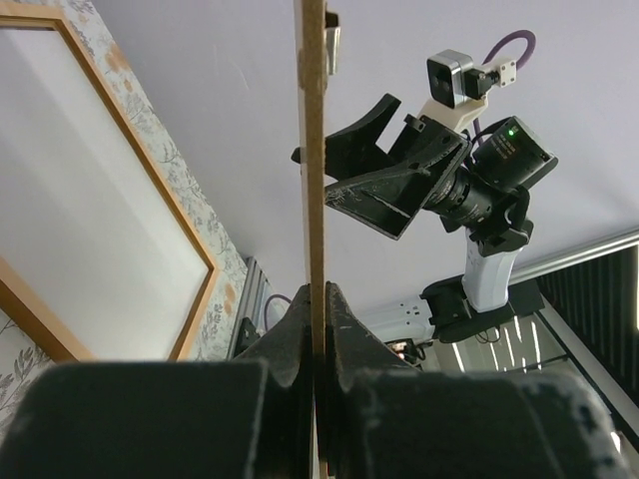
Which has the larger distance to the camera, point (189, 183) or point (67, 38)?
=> Depth comparison of point (189, 183) and point (67, 38): the farther is point (189, 183).
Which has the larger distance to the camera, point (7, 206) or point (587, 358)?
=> Depth comparison of point (7, 206) and point (587, 358): the farther is point (587, 358).
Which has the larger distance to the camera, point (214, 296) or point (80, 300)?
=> Depth comparison of point (214, 296) and point (80, 300): the farther is point (214, 296).
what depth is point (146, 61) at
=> The camera sees point (146, 61) at a depth of 714 mm.
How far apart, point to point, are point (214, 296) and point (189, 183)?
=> The 3D distance between point (214, 296) and point (189, 183) comes to 229 mm.
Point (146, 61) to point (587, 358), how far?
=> Measured in 3D, the distance from point (146, 61) to point (587, 358) is 4190 mm.
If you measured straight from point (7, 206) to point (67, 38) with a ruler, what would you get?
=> The real-world distance between point (7, 206) and point (67, 38) is approximately 301 mm.
